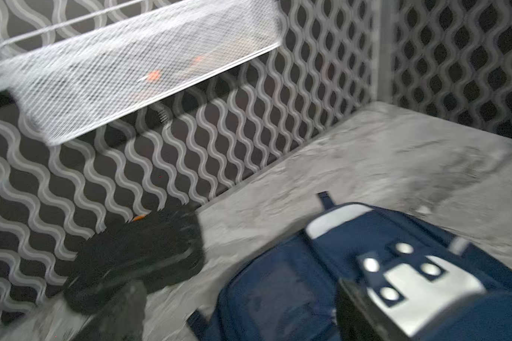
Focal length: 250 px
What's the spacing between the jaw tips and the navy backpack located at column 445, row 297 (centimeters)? 28.5 cm
